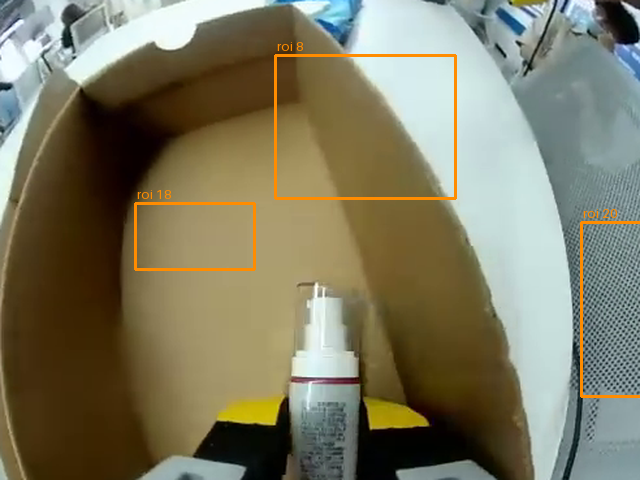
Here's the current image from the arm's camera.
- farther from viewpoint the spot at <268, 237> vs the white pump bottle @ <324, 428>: The spot at <268, 237>
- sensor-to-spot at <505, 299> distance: 136 millimetres
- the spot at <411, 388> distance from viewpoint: 100 millimetres
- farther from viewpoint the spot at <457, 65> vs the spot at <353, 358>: The spot at <457, 65>
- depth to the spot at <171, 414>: 108 millimetres
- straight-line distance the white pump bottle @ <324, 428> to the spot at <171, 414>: 88 millimetres
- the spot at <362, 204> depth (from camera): 118 millimetres
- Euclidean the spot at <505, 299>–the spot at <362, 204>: 107 millimetres
